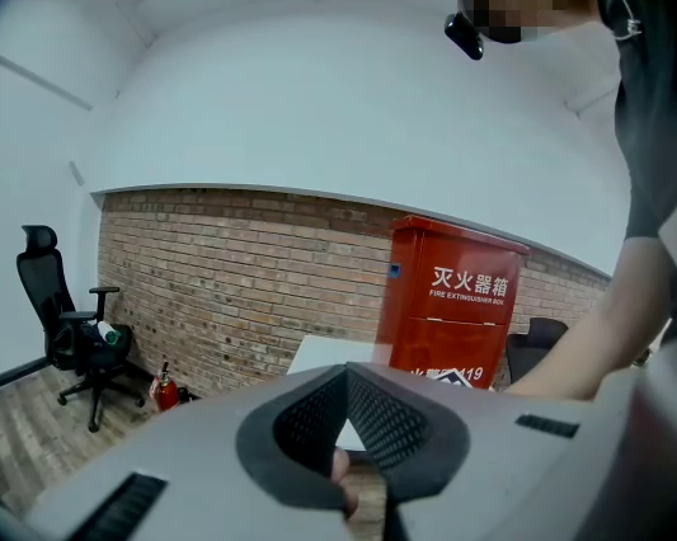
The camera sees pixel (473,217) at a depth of 78.7 cm.
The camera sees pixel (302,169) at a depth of 79.1 cm.
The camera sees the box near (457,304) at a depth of 40.2 cm.
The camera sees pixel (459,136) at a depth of 75.3 cm.
